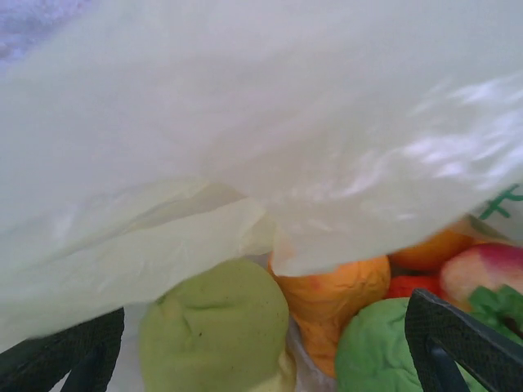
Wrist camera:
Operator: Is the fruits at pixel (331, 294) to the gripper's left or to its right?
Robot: Right.
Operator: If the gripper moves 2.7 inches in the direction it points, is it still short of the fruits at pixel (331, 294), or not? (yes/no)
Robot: No.
